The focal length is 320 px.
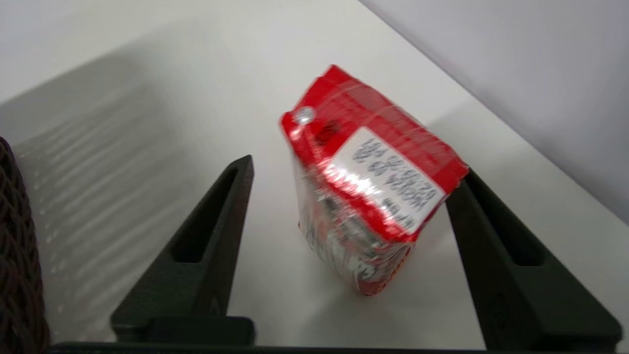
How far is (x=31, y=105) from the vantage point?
23.7 centimetres

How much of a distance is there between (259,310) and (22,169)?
0.188 meters

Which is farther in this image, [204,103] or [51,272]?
[204,103]

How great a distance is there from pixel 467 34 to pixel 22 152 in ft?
0.980

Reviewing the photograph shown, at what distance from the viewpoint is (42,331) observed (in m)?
0.148

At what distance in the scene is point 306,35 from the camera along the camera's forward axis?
246 mm

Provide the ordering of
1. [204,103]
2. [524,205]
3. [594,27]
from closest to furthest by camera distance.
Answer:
1. [594,27]
2. [524,205]
3. [204,103]

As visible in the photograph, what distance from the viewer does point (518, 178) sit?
16.5 cm

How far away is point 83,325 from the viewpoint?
0.496 feet

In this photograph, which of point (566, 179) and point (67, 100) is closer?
point (566, 179)

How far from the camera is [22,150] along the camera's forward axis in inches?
8.43

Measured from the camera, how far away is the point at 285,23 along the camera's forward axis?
0.844 feet

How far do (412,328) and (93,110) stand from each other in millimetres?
250

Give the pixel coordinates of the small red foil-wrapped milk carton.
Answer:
[366, 181]

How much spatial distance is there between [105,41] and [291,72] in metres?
0.174

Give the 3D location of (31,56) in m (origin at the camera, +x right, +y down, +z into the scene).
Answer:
(-0.240, -0.103, 0.267)

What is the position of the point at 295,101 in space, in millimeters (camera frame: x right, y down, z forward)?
(-13, -52, 212)

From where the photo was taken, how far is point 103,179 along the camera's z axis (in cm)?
19.5
